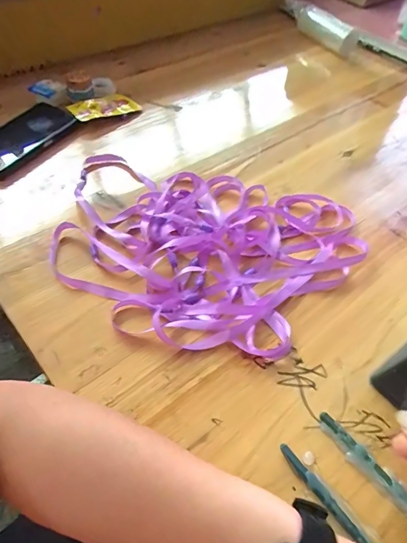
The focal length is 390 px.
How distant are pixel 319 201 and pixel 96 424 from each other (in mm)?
387

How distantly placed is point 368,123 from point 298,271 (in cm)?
37.9

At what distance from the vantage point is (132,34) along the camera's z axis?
0.968 m

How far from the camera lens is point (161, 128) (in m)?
0.664

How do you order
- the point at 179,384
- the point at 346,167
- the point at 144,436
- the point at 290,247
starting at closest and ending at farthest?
the point at 144,436
the point at 179,384
the point at 290,247
the point at 346,167

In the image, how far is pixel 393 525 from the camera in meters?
0.291

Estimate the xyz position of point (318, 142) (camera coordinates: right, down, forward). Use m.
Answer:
(0.173, -0.195, 0.624)

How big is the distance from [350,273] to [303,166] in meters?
0.205

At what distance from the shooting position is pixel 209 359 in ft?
1.183

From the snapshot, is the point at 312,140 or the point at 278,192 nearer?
the point at 278,192

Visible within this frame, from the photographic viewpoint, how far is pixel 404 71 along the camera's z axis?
81.1 centimetres

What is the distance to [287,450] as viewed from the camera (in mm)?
307

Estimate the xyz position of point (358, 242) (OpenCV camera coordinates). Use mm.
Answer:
(175, -31, 465)

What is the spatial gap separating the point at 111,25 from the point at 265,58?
34.5 cm

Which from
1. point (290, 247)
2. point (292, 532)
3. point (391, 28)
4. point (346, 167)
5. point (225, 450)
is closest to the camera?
point (292, 532)

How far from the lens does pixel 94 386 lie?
332 millimetres

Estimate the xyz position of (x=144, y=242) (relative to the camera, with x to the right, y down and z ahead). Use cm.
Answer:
(-6.4, -3.0, 42.5)

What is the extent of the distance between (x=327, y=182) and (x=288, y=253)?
16.9 cm

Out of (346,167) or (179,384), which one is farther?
(346,167)

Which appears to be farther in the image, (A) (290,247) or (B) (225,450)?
(A) (290,247)

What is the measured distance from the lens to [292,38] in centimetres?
91.1

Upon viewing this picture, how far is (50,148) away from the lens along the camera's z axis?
547 millimetres

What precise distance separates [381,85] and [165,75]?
398 millimetres
